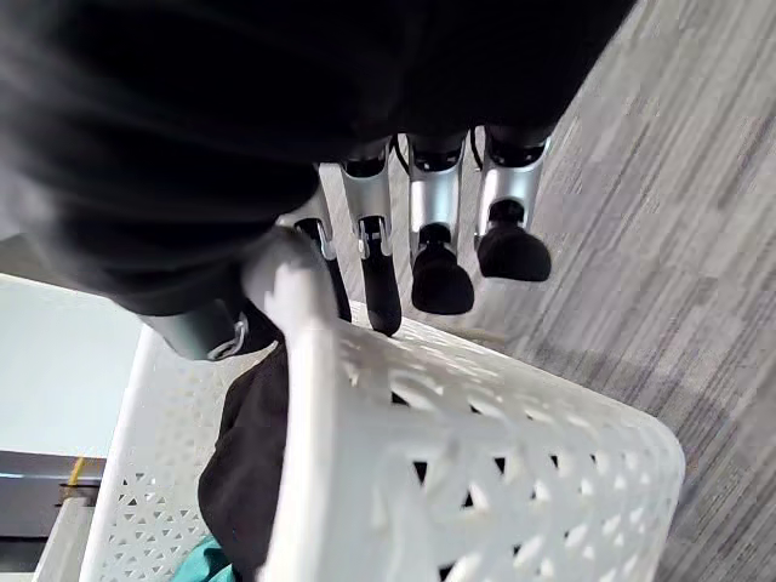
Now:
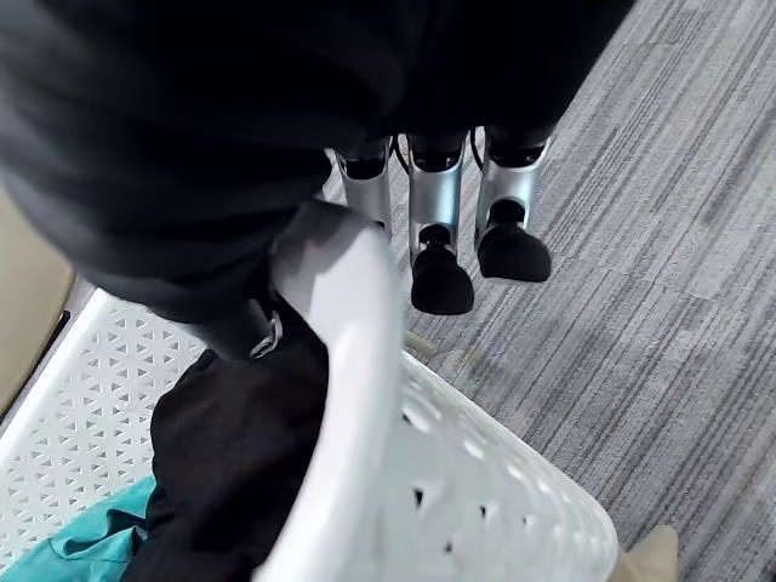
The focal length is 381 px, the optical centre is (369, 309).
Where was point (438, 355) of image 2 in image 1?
[511, 342]
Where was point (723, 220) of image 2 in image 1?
[734, 203]
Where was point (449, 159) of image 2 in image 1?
on the gripper
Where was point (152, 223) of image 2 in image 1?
on the gripper
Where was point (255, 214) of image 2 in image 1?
on the gripper
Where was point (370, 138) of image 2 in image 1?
on the gripper
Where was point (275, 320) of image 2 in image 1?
on the gripper
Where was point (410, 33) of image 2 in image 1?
on the gripper
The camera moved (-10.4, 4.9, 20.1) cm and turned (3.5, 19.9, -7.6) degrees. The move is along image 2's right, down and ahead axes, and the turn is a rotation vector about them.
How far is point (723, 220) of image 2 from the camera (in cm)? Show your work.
In image 1: (734, 203)
Lens distortion: small
With the camera's turn undone = (734, 203) rotated by (-3.5, -19.9, 7.6) degrees = (542, 278)
Disparity in x = 542 - 723 = -181 px
Pixels from centre = 542 - 369 = 173 px
Depth = (focal length * move right - pixels from centre * move ahead) / disparity = (381 * (-10.4) - 173 * 20.1) / (-181) = (-3962.4 - 3477.3) / (-181) = -7439.7 / (-181) = 41.1 cm
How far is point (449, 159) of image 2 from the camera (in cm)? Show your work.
In image 1: it moves with the camera, so can't triangulate
Depth ≈ 12.9 cm
